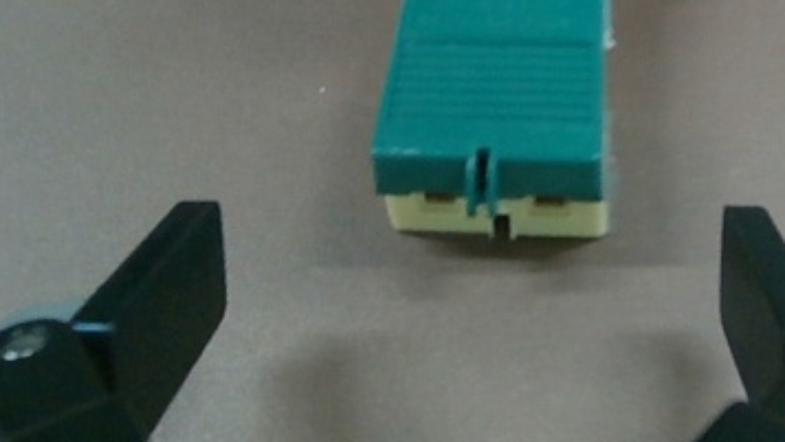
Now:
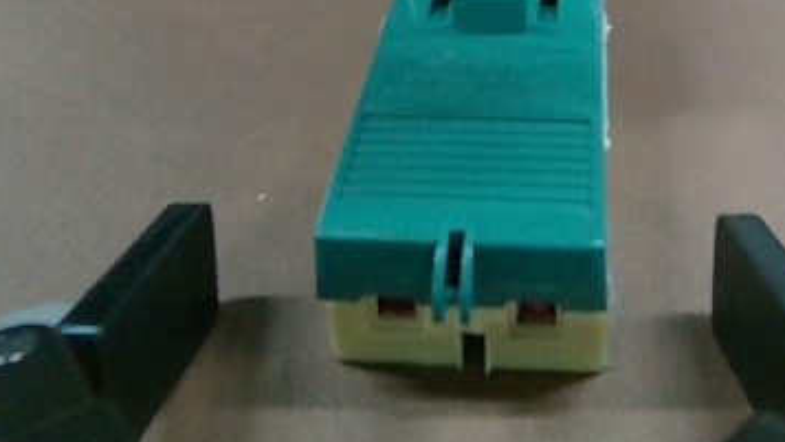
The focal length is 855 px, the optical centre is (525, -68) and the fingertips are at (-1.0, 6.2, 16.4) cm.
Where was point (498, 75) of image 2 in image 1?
[514, 2]
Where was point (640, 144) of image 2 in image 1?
[641, 34]
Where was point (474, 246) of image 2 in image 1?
[497, 160]
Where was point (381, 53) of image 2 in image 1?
out of view
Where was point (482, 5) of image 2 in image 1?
out of view
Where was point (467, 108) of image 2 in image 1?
[488, 35]
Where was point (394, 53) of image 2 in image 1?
out of view
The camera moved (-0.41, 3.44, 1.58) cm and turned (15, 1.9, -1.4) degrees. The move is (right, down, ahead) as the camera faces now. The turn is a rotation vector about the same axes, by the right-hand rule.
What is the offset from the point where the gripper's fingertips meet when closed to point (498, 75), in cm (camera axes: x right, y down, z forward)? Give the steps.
Same point in image 1: (514, 2)
Lens distortion: small
With the camera's turn undone = (514, 2) rotated by (-15, -1.9, 1.4) degrees = (479, 237)
Shift in y = 237 - 75 = 162 px
Pixels from centre = 237 - (-68) = 305 px
Depth = (focal length * move down - pixels from centre * move ahead) / shift = (855 * 3.44 - 305 * 1.58) / 162 = (2941.2 - 481.9) / 162 = 2459.3 / 162 = 15.2 cm
Right of the camera = (x - centre x) * depth / focal length = (498 - 525) * 15.2 / 855 = -0.5 cm
Down from the camera = (y - centre y) * depth / focal length = (75 - (-68)) * 15.2 / 855 = 2.5 cm
From the fingertips = (right, down, depth) - fingertips = (-0.5, 2.5, 15.2) - (-1.0, 6.2, 16.4) = (0.5, -3.7, -1.2) cm
If I closed now, would that point be between the fingertips? no
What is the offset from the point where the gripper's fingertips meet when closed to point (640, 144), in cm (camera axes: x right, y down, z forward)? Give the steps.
Same point in image 1: (641, 34)
Lens distortion: small
With the camera's turn undone = (641, 34) rotated by (-15, -1.9, 1.4) degrees = (614, 276)
Shift in y = 276 - 144 = 132 px
Pixels from centre = 276 - (-68) = 344 px
Depth = (focal length * move down - pixels from centre * move ahead) / shift = (855 * 3.44 - 344 * 1.58) / 132 = (2941.2 - 543.52) / 132 = 2397.68 / 132 = 18.2 cm
Right of the camera = (x - centre x) * depth / focal length = (640 - 525) * 18.2 / 855 = 2.4 cm
Down from the camera = (y - centre y) * depth / focal length = (144 - (-68)) * 18.2 / 855 = 4.5 cm
From the fingertips = (right, down, depth) - fingertips = (2.4, 4.5, 18.2) - (-1.0, 6.2, 16.4) = (3.4, -1.7, 1.8) cm
If I closed now, would that point be between the fingertips? no
